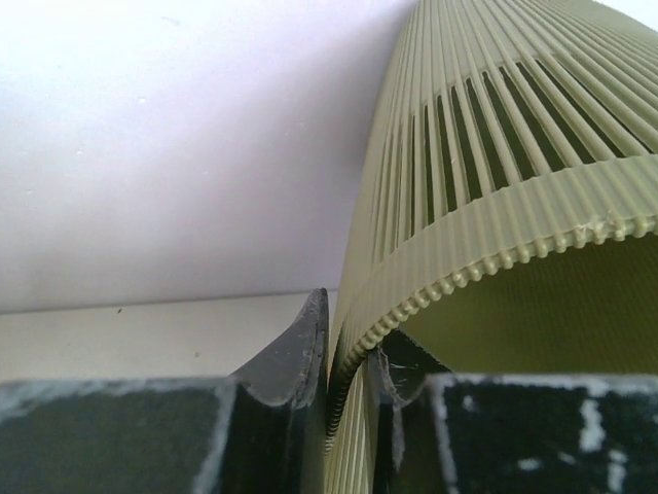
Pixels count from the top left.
> Estimate how far from the lens the point at x=178, y=19 is.
Options: 26.1cm | 101.0cm | 40.9cm | 64.3cm
26.1cm
> Can you see whether the point at x=114, y=184 or the point at x=452, y=219 is farther from the camera?
Options: the point at x=452, y=219 | the point at x=114, y=184
the point at x=114, y=184
> I need to know: is the point at x=584, y=73 nearer the camera than the point at x=415, y=259 is?
Options: Yes | No
No
> Compute the norm of the vector from the point at x=584, y=73 to the point at x=415, y=259.
Options: 3.1cm | 4.7cm | 10.5cm | 7.0cm
7.0cm
> As seen in the photo, which lies farther from the camera: the point at x=25, y=39 or the point at x=129, y=255?
Options: the point at x=129, y=255 | the point at x=25, y=39
the point at x=129, y=255
> Estimate the true distance between the point at x=129, y=255 and the point at x=25, y=39.
Options: 25.4cm | 15.4cm
15.4cm
> How far is the point at x=178, y=19 away from the point at x=114, y=184?
Options: 2.8cm | 5.7cm | 11.5cm
11.5cm
